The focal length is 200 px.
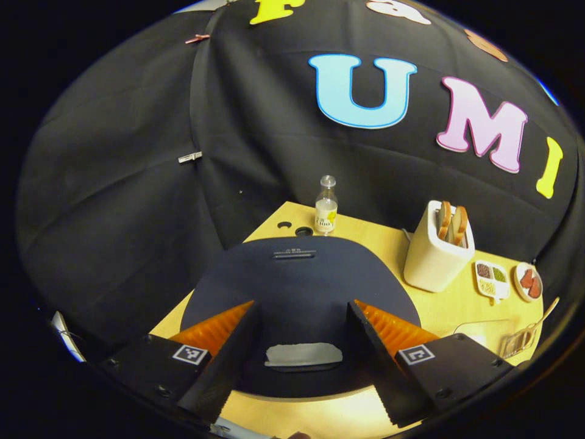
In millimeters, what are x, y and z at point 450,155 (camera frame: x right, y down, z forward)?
(469, -226, 412)

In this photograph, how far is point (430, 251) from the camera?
323 mm

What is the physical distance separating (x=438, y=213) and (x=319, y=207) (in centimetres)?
32.3

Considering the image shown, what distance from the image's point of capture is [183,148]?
0.663 metres

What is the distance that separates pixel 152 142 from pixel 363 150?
74.5 cm

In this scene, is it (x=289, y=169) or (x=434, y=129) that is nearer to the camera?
(x=434, y=129)

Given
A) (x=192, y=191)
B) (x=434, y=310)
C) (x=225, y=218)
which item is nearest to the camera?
(x=434, y=310)

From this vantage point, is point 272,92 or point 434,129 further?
point 272,92

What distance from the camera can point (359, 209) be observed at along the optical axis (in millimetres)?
651

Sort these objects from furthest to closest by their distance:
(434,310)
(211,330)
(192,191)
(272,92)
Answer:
(192,191), (272,92), (434,310), (211,330)

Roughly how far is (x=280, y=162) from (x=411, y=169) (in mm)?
447

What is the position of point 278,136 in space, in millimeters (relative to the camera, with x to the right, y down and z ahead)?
(-52, -326, 616)

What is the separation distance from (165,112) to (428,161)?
36.94 inches

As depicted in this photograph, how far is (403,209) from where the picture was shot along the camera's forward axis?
0.582m

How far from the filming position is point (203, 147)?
2.340ft

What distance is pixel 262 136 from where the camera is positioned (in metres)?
0.635

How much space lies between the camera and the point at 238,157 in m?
0.723

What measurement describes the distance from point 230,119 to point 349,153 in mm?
478

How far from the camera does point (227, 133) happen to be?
67.7cm

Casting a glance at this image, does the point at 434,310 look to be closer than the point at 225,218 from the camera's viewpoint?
Yes

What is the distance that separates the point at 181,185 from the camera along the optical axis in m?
0.713

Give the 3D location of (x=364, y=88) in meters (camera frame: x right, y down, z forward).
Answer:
(0.204, -0.443, 0.420)

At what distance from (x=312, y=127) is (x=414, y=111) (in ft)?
1.094
